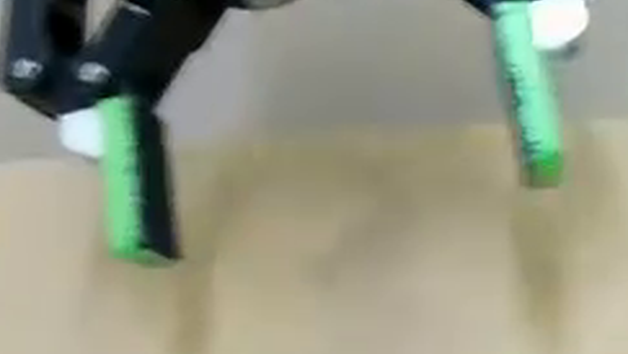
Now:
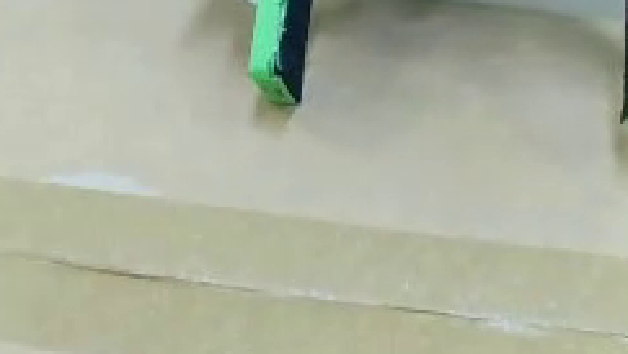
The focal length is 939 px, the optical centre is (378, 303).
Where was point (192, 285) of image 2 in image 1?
out of view
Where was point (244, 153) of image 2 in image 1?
[97, 343]
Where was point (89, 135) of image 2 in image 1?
out of view
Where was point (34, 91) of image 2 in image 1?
out of view
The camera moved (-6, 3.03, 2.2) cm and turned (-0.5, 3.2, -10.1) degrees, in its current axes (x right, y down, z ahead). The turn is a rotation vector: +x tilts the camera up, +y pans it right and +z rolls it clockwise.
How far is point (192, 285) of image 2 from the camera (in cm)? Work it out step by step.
Same point in image 1: out of view, so can't triangulate
Depth ≈ 20.0 cm
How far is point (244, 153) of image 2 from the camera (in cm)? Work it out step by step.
Same point in image 1: (97, 343)
Lens distortion: too large to triangulate
Depth ≈ 22.7 cm
